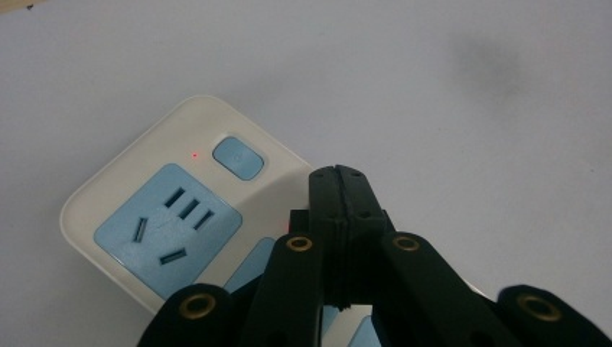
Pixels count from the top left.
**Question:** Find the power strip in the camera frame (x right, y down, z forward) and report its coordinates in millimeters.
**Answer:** (-43, 16, 101)

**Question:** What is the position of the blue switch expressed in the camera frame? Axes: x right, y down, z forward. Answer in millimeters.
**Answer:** (-24, -6, 114)

